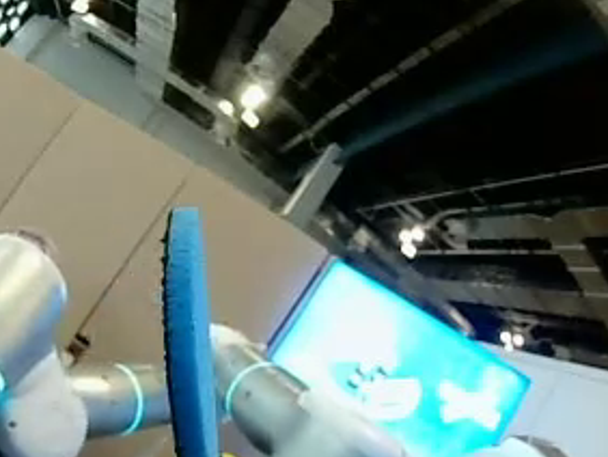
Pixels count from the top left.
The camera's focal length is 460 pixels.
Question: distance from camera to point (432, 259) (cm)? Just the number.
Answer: 811.2

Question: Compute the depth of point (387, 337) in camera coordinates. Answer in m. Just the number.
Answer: 1.880

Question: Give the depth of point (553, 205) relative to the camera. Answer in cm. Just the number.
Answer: 557.3

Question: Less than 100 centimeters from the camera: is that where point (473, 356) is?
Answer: No.

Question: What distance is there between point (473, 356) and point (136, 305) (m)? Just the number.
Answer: 1.544

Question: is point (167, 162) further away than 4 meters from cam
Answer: No.

